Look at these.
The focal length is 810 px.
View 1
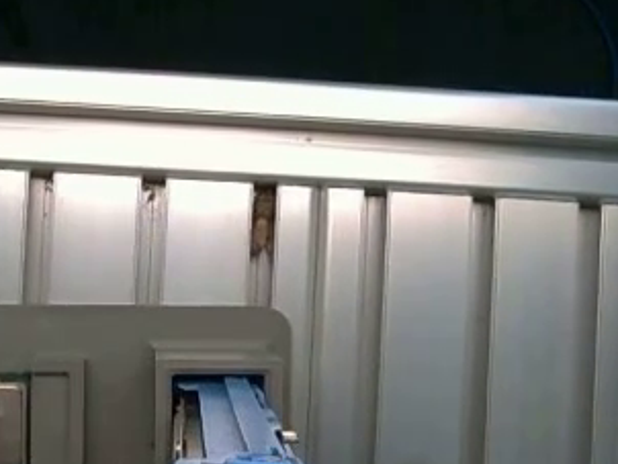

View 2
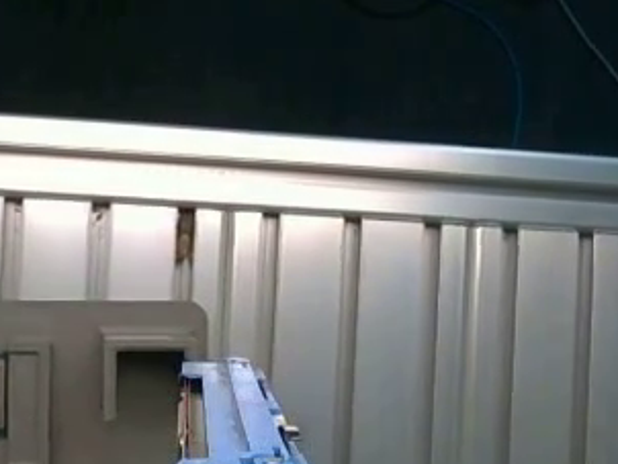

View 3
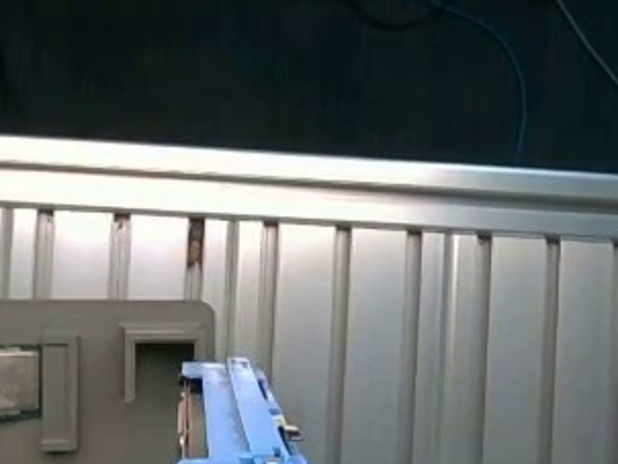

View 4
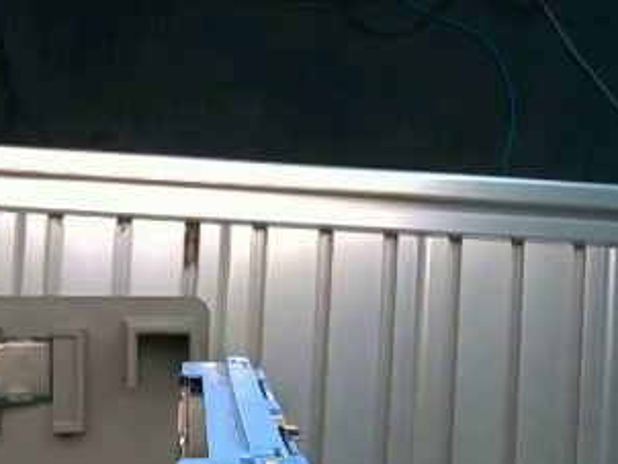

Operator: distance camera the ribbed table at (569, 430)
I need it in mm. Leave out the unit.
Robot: 515
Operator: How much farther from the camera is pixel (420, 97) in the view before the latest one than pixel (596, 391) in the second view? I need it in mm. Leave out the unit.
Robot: 928
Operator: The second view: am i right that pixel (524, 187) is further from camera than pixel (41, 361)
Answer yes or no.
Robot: Yes
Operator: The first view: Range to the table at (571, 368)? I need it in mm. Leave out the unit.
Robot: 308
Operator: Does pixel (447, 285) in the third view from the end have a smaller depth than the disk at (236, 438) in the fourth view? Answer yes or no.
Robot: No
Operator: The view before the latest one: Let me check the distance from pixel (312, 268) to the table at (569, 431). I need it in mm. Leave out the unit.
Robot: 171
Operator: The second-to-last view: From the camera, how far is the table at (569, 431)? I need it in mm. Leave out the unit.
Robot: 467
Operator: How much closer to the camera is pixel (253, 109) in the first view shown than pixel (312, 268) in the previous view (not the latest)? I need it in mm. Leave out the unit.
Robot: 151
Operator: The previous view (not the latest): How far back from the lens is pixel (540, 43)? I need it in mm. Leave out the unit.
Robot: 1389
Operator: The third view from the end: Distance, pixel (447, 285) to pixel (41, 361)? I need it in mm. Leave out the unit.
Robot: 195
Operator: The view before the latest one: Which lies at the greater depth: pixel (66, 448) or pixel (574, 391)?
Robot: pixel (574, 391)
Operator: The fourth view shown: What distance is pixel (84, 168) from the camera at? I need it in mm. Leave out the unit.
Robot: 459
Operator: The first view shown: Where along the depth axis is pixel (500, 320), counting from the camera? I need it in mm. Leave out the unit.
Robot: 305
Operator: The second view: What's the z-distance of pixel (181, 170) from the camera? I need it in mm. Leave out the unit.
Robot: 377
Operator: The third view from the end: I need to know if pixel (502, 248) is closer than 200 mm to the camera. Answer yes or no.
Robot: No
